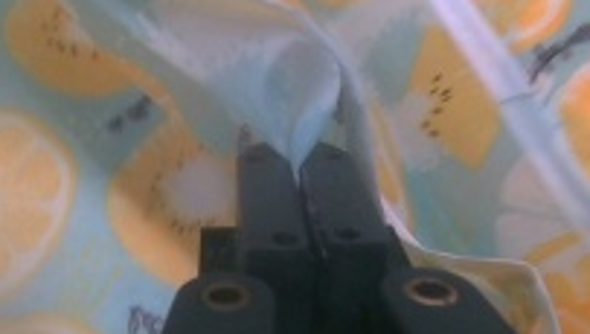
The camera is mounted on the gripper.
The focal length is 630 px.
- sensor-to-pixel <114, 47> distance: 150 mm.
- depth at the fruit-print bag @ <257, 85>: 135 mm.
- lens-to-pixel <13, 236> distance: 130 mm.
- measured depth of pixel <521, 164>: 139 mm.
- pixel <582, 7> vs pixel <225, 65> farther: Pixel <582, 7>.
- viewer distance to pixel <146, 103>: 152 mm.
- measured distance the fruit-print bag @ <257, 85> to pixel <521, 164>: 59 mm.
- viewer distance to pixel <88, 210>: 136 mm.
